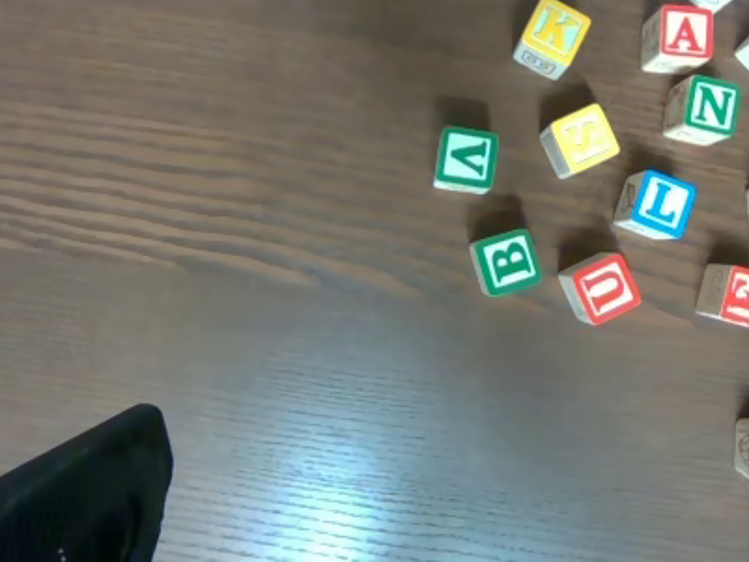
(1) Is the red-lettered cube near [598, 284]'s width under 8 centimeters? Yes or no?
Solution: yes
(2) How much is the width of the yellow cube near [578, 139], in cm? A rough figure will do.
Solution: 4
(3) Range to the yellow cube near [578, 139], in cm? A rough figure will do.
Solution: 33
